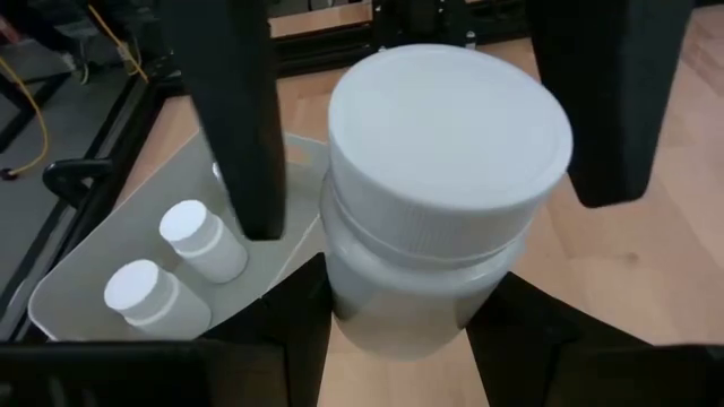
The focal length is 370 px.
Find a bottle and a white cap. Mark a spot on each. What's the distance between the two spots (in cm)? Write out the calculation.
Bottle: at (156, 304), depth ≈ 23.6 cm
White cap: at (450, 140), depth ≈ 4.8 cm
Difference in the image plane ≈ 16.3 cm
Depth difference = 23.6 − 4.8 = 18.8 cm
Straight-line distance = √(difference in the image plane² + depth difference²) = √(16.3² + 18.8²) = 24.9 cm
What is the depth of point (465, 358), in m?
0.238
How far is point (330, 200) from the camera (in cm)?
6.3
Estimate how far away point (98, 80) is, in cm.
236.0
